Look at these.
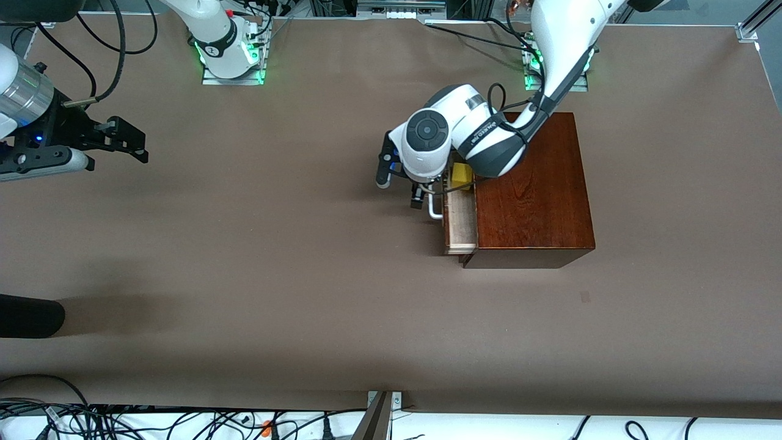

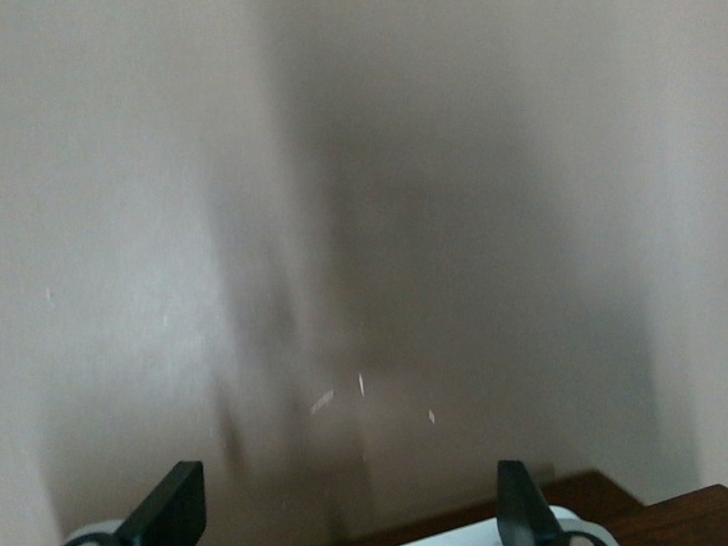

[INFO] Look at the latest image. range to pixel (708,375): 12.4 inches.
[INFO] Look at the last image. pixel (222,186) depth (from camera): 10.4 inches.
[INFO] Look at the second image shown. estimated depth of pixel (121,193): 10.1 inches.
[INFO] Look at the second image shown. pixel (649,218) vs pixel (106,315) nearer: Pixel (106,315).
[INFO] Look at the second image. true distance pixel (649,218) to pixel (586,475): 6.6 inches.
